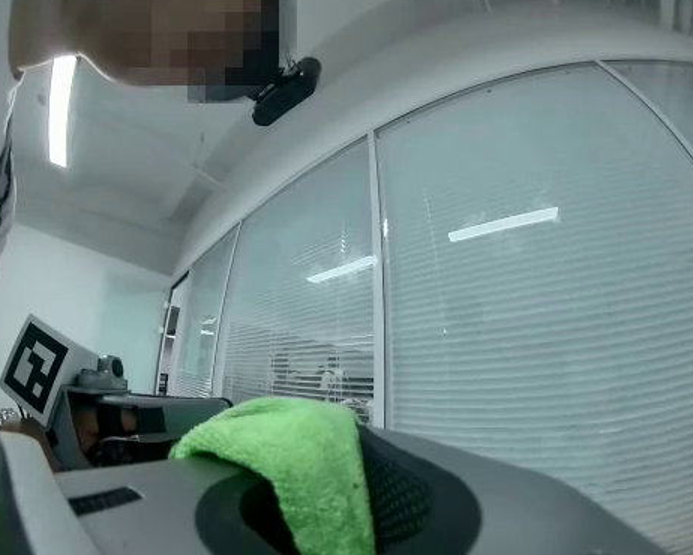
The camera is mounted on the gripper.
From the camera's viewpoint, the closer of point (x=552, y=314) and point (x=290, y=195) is point (x=552, y=314).
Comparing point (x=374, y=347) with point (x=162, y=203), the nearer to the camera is point (x=374, y=347).
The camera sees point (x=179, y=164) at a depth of 217.7 centimeters.
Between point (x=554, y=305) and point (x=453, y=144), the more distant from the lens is point (x=453, y=144).
